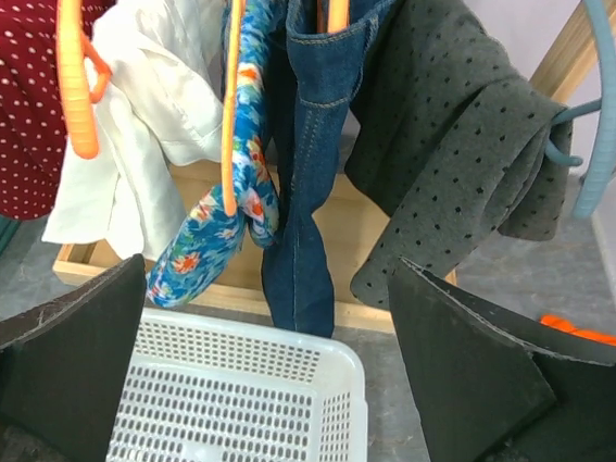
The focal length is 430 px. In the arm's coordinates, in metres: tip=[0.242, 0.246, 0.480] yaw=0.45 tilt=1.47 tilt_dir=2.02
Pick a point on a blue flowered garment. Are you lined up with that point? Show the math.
Blue flowered garment: pixel (210, 238)
Where the gripper would land if it went straight down: (263, 435)
Error right in the picture ≈ -0.041 m
Error up in the picture ≈ 0.099 m
Picture right, in the arm's axes = (cos(yaw), sin(yaw)) = (cos(0.45), sin(0.45)) = (0.900, 0.435)
Picture up, in the arm's axes = (-sin(yaw), cos(yaw)) = (-0.435, 0.900)
Move = error right × picture right + error up × picture up = -0.041 × (0.900, 0.435) + 0.099 × (-0.435, 0.900) = (-0.080, 0.071) m
Goal = tip + move = (0.242, 0.246) + (-0.080, 0.071) = (0.162, 0.317) m
Distance to move = √((-0.080)² + 0.071²) = 0.107 m
Lined up (within 0.02 m)? 0.107 ≥ 0.02, so no
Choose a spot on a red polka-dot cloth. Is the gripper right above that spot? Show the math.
Red polka-dot cloth: pixel (12, 119)
Where the gripper would land if it went straight down: (263, 435)
Error right in the picture ≈ -0.184 m
Error up in the picture ≈ 0.162 m
Picture right, in the arm's axes = (cos(yaw), sin(yaw)) = (cos(0.45), sin(0.45)) = (0.900, 0.435)
Picture up, in the arm's axes = (-sin(yaw), cos(yaw)) = (-0.435, 0.900)
Move = error right × picture right + error up × picture up = -0.184 × (0.900, 0.435) + 0.162 × (-0.435, 0.900) = (-0.236, 0.066) m
Goal = tip + move = (0.242, 0.246) + (-0.236, 0.066) = (0.006, 0.312) m
Distance to move = √((-0.236)² + 0.066²) = 0.245 m
Lined up (within 0.02 m)? 0.245 ≥ 0.02, so no
